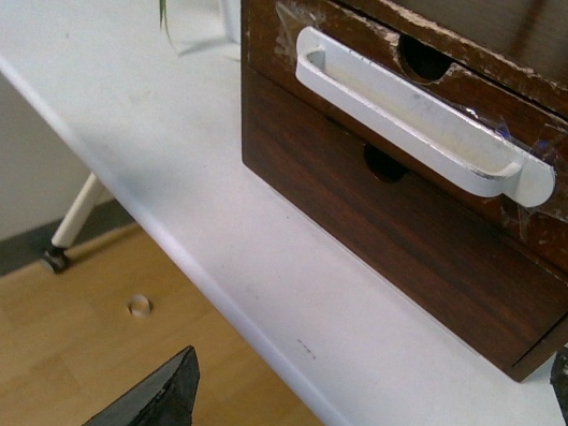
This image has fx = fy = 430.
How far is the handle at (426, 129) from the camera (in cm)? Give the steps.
True size ~ 18.5 cm
Edges: (297, 58), (549, 197)
Size in the image = sqrt((549 - 297)**2 + (197 - 58)**2) = 288 px
Distance from the camera = focal length * true size / size in the image = 430 * 18.5 / 288 = 27.6 cm
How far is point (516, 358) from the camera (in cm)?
32.4
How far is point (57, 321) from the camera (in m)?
1.156
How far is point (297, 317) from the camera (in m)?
0.355
